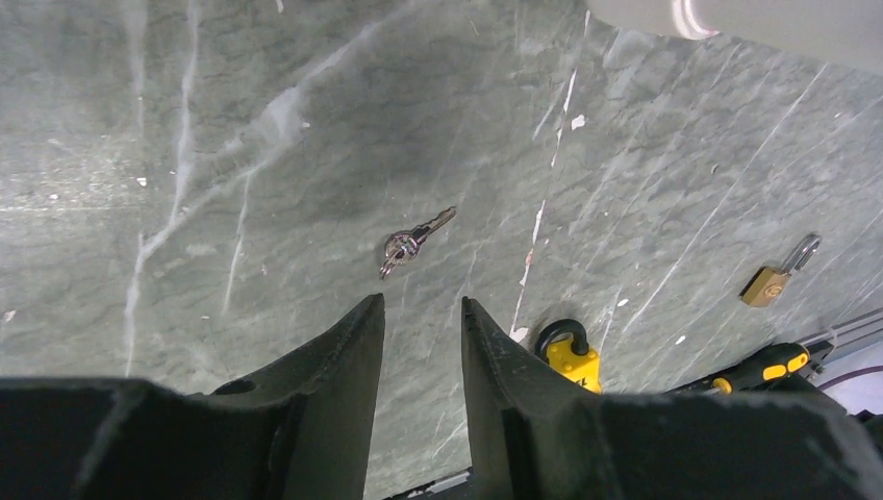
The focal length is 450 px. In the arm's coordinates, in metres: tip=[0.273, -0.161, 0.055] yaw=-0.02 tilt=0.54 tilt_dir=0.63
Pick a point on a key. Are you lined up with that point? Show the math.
Key: pixel (406, 240)
Where the gripper would land: (377, 240)
Offset right in the image ~ 0.013 m
Offset up in the image ~ -0.003 m
Image right, in the arm's axes = (cos(yaw), sin(yaw)) = (cos(-0.02), sin(-0.02)) = (1.000, -0.020)
Image up, in the arm's axes = (-sin(yaw), cos(yaw)) = (0.020, 1.000)
Move = offset right * image right + offset up * image up = 0.013 * (1.000, -0.020) + (-0.003) * (0.020, 1.000) = (0.013, -0.003) m
Target = tip + move = (0.273, -0.161) + (0.013, -0.003) = (0.286, -0.164) m
Distance to move = sqrt(0.013**2 + (-0.003)**2) = 0.013 m
Lined up (within 0.02 m)? 0.013 < 0.02, so yes
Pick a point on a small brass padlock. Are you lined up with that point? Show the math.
Small brass padlock: pixel (764, 289)
Where the gripper would land: (377, 240)
Offset right in the image ~ 0.299 m
Offset up in the image ~ -0.112 m
Image right, in the arm's axes = (cos(yaw), sin(yaw)) = (cos(-0.02), sin(-0.02)) = (1.000, -0.020)
Image up, in the arm's axes = (-sin(yaw), cos(yaw)) = (0.020, 1.000)
Move = offset right * image right + offset up * image up = 0.299 * (1.000, -0.020) + (-0.112) * (0.020, 1.000) = (0.297, -0.118) m
Target = tip + move = (0.273, -0.161) + (0.297, -0.118) = (0.570, -0.279) m
Distance to move = sqrt(0.297**2 + (-0.118)**2) = 0.320 m
Lined up (within 0.02 m)? 0.320 >= 0.02, so no
